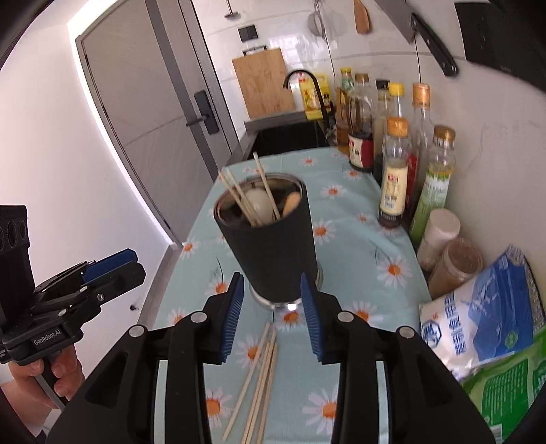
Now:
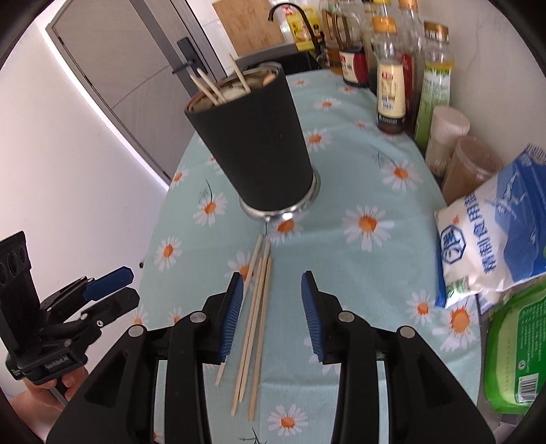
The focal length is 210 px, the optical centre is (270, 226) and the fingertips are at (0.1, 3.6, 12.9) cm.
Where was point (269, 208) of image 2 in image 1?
[277, 300]
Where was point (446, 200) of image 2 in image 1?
[431, 294]
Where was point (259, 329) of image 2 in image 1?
[264, 399]
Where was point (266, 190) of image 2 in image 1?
[276, 283]
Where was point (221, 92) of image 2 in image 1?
[246, 194]
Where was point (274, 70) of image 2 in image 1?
[298, 186]
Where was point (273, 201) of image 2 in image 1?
[282, 294]
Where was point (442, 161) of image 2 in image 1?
[432, 259]
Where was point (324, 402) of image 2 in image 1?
out of view
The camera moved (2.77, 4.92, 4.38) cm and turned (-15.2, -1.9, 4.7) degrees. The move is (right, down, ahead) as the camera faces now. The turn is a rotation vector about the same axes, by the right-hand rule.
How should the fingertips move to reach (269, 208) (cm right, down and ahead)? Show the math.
Same point in image 1: (277, 300)
Lens distortion: too large to triangulate
Depth ≈ 26.6 cm
Right of the camera = (x - centre x) · depth / focal length = (269 - 270) · 26.6 / 210 = -0.1 cm
Down from the camera = (y - centre y) · depth / focal length = (208 - 226) · 26.6 / 210 = -2.3 cm
Offset = (right, down, depth) - fingertips = (-0.1, -2.3, 26.6) - (0.1, 3.6, 12.9) = (-0.2, -5.9, 13.7) cm
Would the fingertips close on that exact spot? no
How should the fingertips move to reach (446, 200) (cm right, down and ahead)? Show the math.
Same point in image 1: (431, 294)
Lens distortion: too large to triangulate
Depth ≈ 19.6 cm
Right of the camera ≈ 22.4 cm
Down from the camera ≈ -3.3 cm
Offset = (right, down, depth) - fingertips = (22.4, -3.3, 19.6) - (0.1, 3.6, 12.9) = (22.3, -6.9, 6.7) cm
Would the fingertips close on that exact spot? no
